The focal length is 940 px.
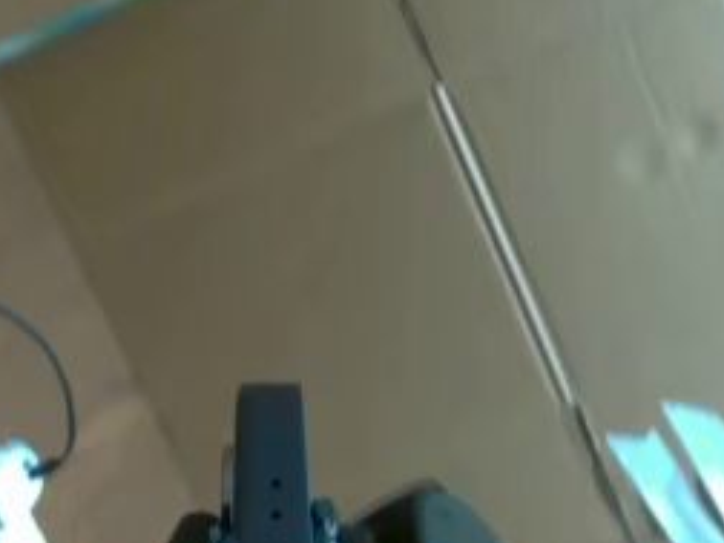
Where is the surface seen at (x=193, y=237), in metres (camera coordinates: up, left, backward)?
(0.038, 0.185, -1.014)

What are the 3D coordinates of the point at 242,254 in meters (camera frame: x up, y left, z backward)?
(0.019, 0.132, -1.014)

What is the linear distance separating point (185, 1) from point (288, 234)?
0.269m

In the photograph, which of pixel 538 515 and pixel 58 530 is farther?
pixel 538 515

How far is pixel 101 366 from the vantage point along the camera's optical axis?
3.240ft

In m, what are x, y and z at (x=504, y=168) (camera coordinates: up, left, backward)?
(0.108, -0.145, -0.976)

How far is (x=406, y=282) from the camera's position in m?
1.010

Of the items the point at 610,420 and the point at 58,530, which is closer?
the point at 58,530

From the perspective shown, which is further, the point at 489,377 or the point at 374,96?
the point at 489,377

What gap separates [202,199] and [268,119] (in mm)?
114

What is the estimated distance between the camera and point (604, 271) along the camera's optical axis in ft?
3.265

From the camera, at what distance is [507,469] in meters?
1.053

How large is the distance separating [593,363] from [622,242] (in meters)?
0.133

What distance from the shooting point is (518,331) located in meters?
1.015

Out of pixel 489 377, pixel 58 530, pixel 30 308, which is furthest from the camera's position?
pixel 489 377

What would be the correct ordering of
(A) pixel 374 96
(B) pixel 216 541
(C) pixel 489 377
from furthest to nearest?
(C) pixel 489 377 > (A) pixel 374 96 > (B) pixel 216 541

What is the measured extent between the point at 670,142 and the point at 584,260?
0.146 metres

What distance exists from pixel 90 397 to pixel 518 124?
1.699 feet

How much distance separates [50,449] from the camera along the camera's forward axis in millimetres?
825

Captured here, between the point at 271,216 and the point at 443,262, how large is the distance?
190 millimetres

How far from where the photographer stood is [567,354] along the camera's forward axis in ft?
3.342

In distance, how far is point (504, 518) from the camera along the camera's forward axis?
107.0 centimetres

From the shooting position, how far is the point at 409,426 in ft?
3.436
